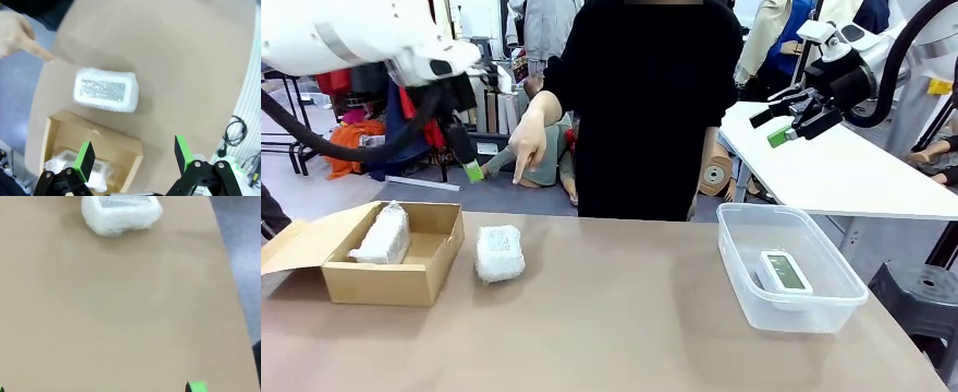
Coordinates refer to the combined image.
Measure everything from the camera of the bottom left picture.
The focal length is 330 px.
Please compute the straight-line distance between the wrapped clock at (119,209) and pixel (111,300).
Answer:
I get 0.179 m.
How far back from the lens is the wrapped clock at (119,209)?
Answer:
Somewhere near 0.627 m.
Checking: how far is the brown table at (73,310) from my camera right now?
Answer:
Around 0.569 m.
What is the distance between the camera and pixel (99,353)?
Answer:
It's 0.529 m away.
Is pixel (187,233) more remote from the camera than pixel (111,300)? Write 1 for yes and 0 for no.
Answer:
1
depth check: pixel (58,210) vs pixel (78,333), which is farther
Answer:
Looks like pixel (58,210).
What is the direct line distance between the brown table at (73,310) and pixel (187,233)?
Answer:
About 0.296 m apart.
